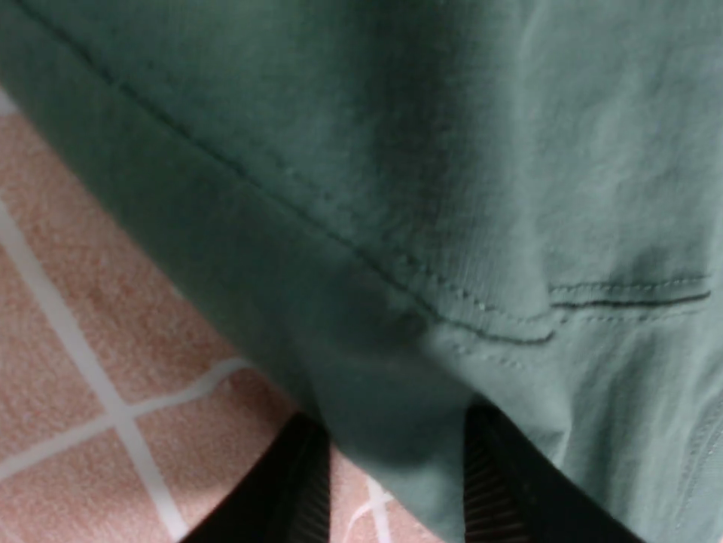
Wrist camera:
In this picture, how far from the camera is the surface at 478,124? Measured from the camera, the surface at 478,124 is 0.093 m away.
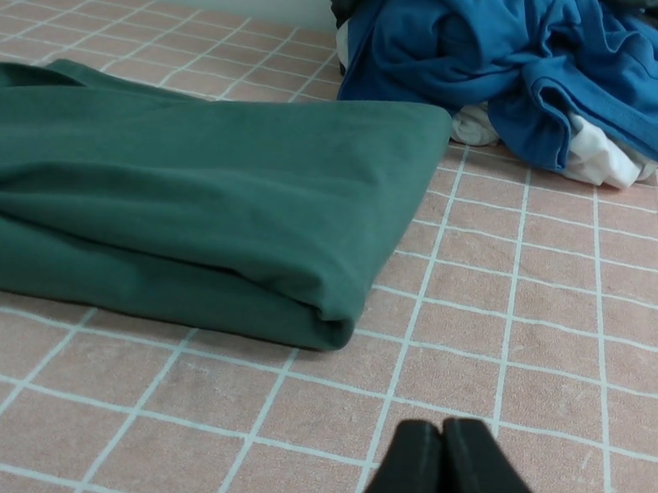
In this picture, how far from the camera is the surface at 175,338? Measured from the camera, the surface at 175,338 is 0.349 m away.
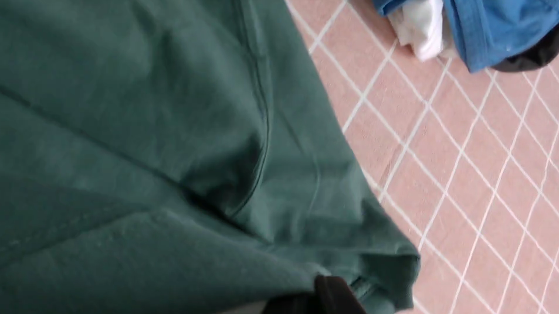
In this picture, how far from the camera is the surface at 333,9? Measured from the camera, the surface at 333,9 is 0.350 m away.
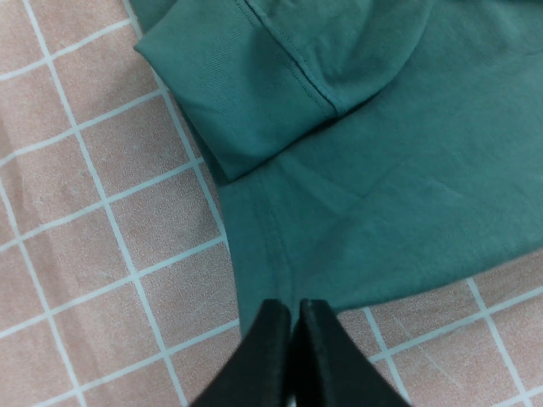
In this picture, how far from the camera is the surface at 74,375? Measured from the camera, the surface at 74,375 is 0.248 m away.
